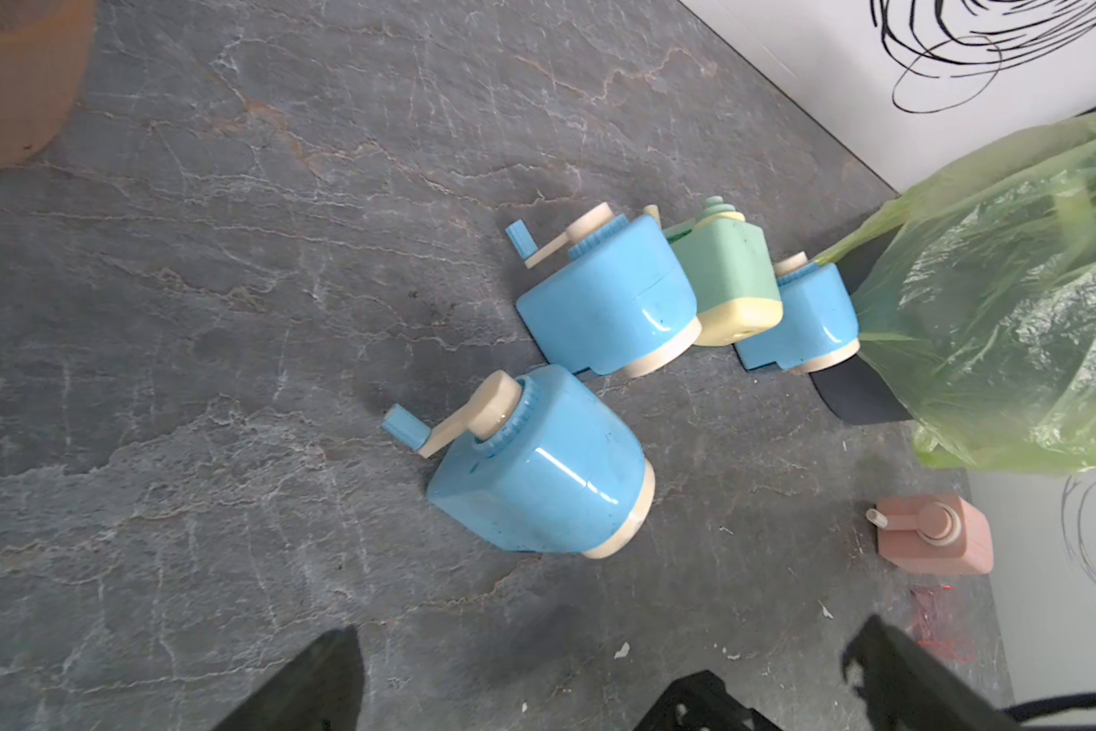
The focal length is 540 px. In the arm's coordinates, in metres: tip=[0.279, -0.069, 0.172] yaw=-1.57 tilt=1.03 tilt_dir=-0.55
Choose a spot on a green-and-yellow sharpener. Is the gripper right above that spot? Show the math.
Green-and-yellow sharpener: pixel (729, 280)
Going straight down, the gripper lands at: (334, 599)
Error right in the image ≈ 0.174 m
Error up in the image ≈ 0.159 m
Image right, in the arm's axes = (cos(yaw), sin(yaw)) = (cos(-1.57), sin(-1.57)) = (0.001, -1.000)
Image up, in the arm's axes = (-sin(yaw), cos(yaw)) = (1.000, 0.001)
Move = error right × image right + error up × image up = 0.174 × (0.001, -1.000) + 0.159 × (1.000, 0.001) = (0.159, -0.174) m
Target = tip + move = (0.279, -0.069) + (0.159, -0.174) = (0.438, -0.243) m
Distance to move = √(0.159² + (-0.174)²) = 0.236 m
Lined up (within 0.02 m)? 0.236 ≥ 0.02, so no
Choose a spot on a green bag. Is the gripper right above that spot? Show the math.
Green bag: pixel (1033, 296)
Going straight down, the gripper lands at: (334, 599)
Error right in the image ≈ 0.322 m
Error up in the image ≈ 0.152 m
Image right, in the arm's axes = (cos(yaw), sin(yaw)) = (cos(-1.57), sin(-1.57)) = (0.001, -1.000)
Image up, in the arm's axes = (-sin(yaw), cos(yaw)) = (1.000, 0.001)
Move = error right × image right + error up × image up = 0.322 × (0.001, -1.000) + 0.152 × (1.000, 0.001) = (0.152, -0.322) m
Target = tip + move = (0.279, -0.069) + (0.152, -0.322) = (0.431, -0.391) m
Distance to move = √(0.152² + (-0.322)²) = 0.356 m
Lined up (within 0.02 m)? 0.356 ≥ 0.02, so no
